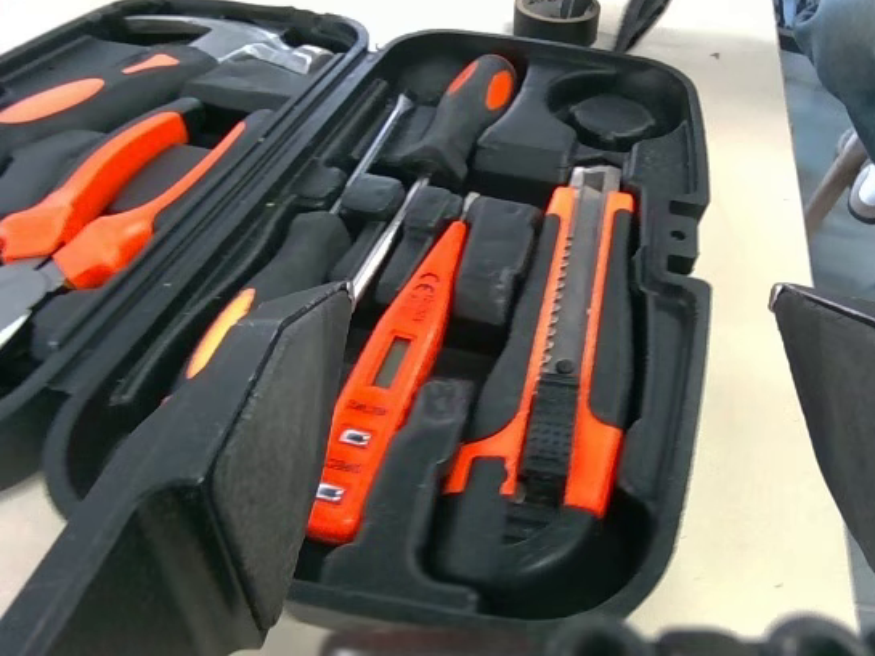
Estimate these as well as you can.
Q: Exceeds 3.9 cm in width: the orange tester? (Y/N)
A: N.
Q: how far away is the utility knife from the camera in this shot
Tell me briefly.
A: From the lens, the utility knife is about 17.1 cm away.
